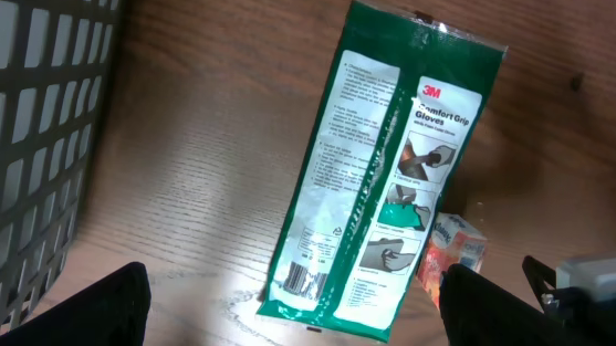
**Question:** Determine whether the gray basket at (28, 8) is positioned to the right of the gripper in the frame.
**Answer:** No.

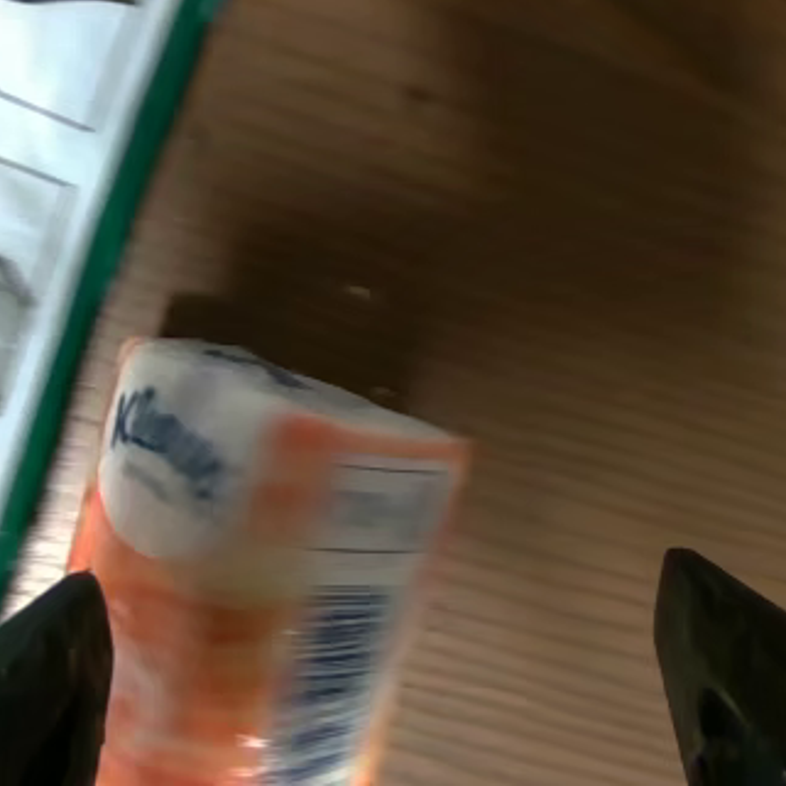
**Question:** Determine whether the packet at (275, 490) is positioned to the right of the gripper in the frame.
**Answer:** No.

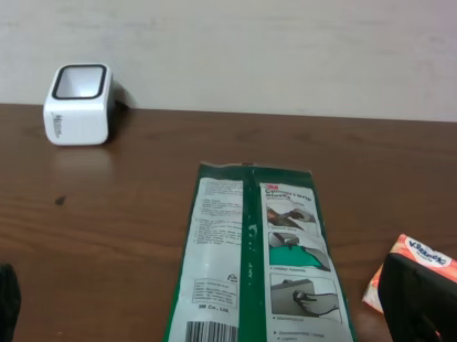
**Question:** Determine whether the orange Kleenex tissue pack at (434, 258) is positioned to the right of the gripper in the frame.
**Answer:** Yes.

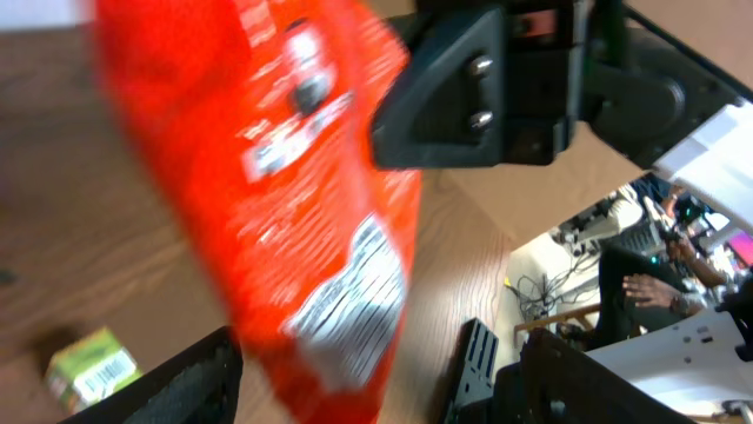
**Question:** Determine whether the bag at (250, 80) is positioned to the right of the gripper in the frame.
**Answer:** No.

